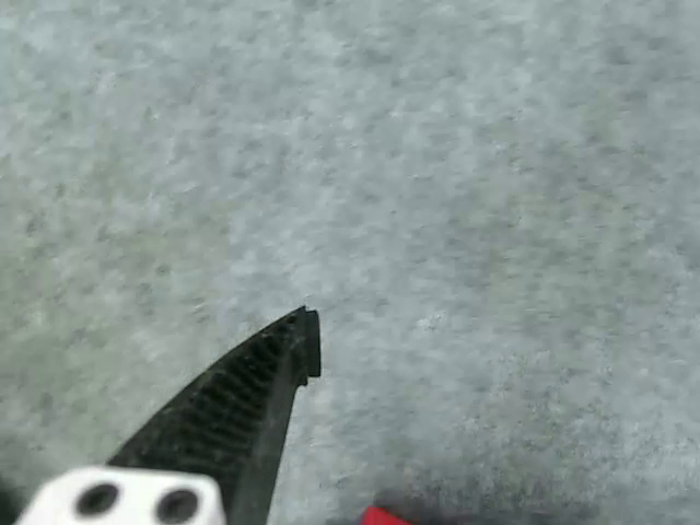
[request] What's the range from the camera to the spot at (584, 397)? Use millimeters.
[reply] 232 mm.
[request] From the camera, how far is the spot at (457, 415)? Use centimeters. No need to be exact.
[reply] 22 cm.
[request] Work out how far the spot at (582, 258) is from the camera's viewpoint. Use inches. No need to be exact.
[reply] 9 in.
